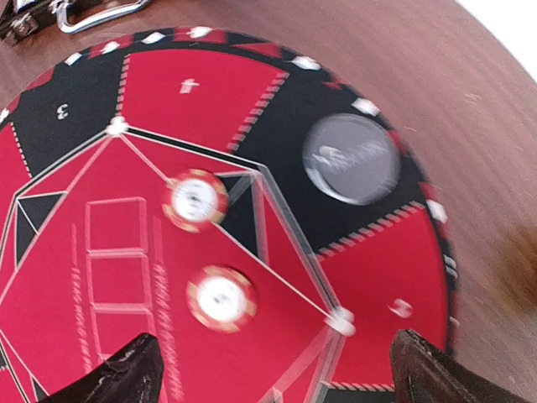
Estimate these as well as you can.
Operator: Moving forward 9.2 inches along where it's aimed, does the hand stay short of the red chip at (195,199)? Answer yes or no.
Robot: No
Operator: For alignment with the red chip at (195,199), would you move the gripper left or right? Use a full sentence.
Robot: With respect to the fingers, the red chip at (195,199) is located on the left.
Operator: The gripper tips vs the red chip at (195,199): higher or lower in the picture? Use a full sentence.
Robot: The gripper tips are lower in the picture.
